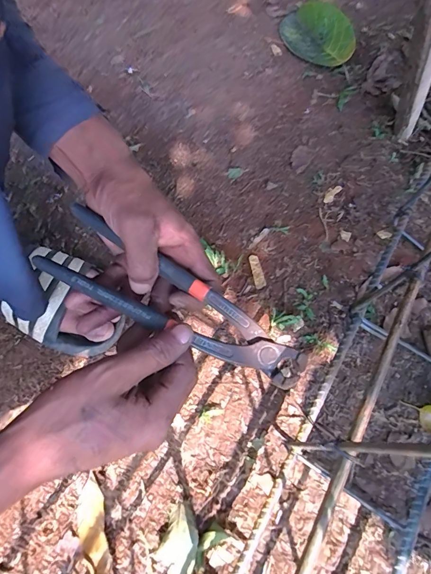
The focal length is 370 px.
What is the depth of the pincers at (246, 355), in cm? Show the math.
Opposite edges: (53, 261), (283, 390)
Actual span ≈ 19.7 cm
Span in pixels = √((283 − 53)² + (390 − 261)²) = 264 px
Distance = focal length × actual span ÷ span in pixels = 370 × 19.7 ÷ 264 = 27.6 cm
